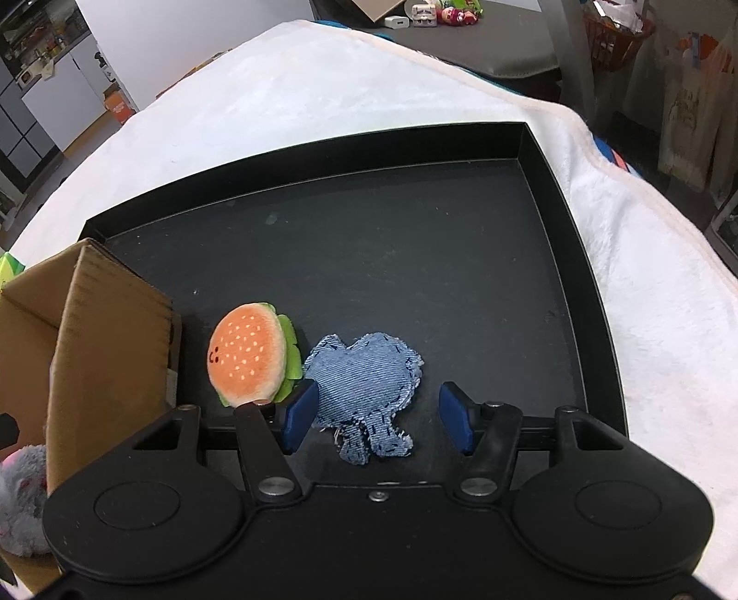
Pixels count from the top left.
What's the z-distance of point column 169, row 115 from the camera? No need to be exact. Write numbers in words. -> Sixteen inches.
From where the camera sits, does point column 364, row 117 lie nearer than point column 303, row 231? -> No.
What's the depth of point column 145, row 214 in this frame? No need to be exact. Write numbers in words. -> Ten inches.
